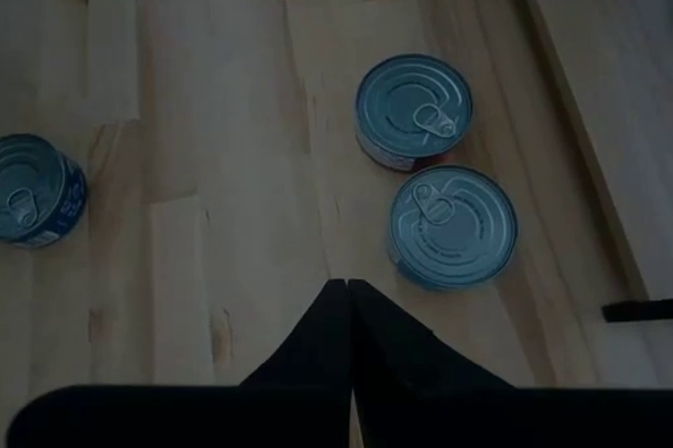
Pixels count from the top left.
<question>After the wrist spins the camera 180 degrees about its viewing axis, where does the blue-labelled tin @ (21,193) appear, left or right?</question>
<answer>right</answer>
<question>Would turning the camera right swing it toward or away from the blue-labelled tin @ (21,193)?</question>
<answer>away from</answer>
